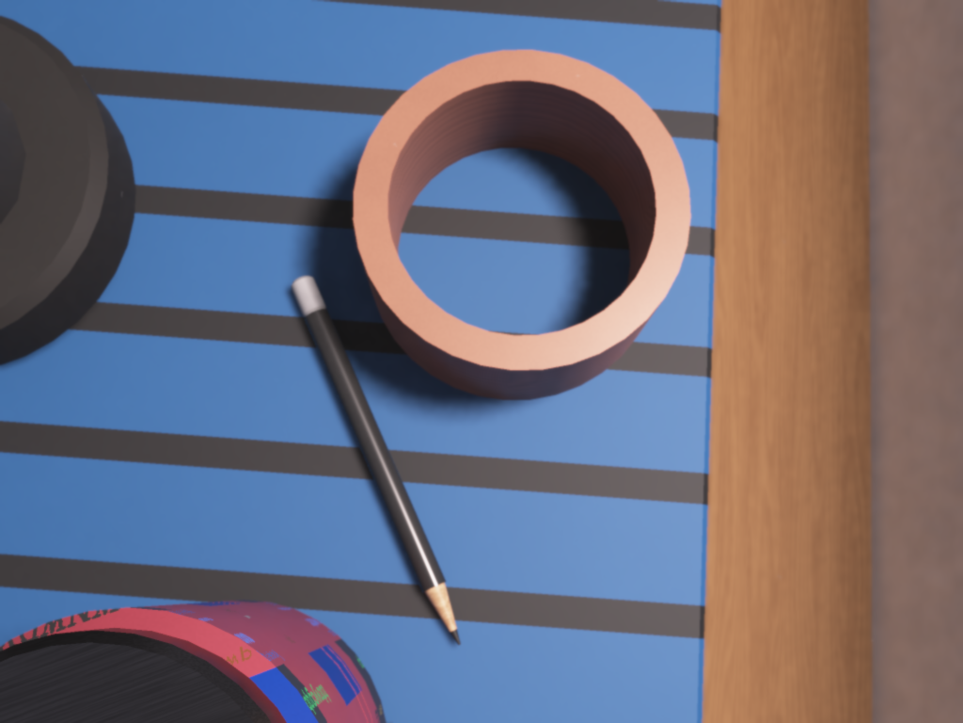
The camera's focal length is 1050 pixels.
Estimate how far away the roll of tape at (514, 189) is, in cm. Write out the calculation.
Physical size ≈ 10.2 cm
Endpoints: (470, 57), (579, 385)
Size in pixels = sqrt((579 - 470)^2 + (385 - 57)^2) = 346 px
Distance from the camera = focal length * physical size / size in pixels = 1050 * 10.2 / 346 = 31.0 cm
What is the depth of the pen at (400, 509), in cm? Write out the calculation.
Physical size ≈ 12.3 cm
Endpoints: (299, 277), (459, 644)
Size in pixels = sqrt((459 - 299)^2 + (644 - 277)^2) = 400 px
Distance from the camera = focal length * physical size / size in pixels = 1050 * 12.3 / 400 = 32.3 cm
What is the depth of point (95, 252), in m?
0.317
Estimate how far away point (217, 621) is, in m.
0.212
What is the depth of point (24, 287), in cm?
30.3
